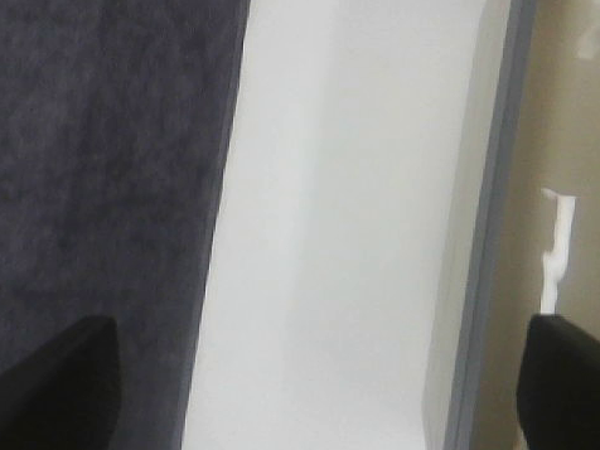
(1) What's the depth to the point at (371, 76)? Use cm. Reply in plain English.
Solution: The distance from the camera to the point at (371, 76) is 42.1 cm.
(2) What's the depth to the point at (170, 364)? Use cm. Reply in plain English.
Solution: The distance from the camera to the point at (170, 364) is 42.7 cm.
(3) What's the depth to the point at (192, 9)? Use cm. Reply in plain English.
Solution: The distance from the camera to the point at (192, 9) is 43.1 cm.
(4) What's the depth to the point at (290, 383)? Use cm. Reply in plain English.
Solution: The distance from the camera to the point at (290, 383) is 42.2 cm.
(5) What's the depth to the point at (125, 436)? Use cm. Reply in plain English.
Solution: The distance from the camera to the point at (125, 436) is 42.9 cm.
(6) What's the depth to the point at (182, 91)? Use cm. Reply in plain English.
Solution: The distance from the camera to the point at (182, 91) is 43.0 cm.
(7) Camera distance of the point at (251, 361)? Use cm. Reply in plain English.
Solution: The point at (251, 361) has a depth from the camera of 42.4 cm.
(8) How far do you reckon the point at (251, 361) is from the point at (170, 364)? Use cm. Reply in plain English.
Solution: Measured point to point, the point at (251, 361) and the point at (170, 364) are 5.4 cm apart.
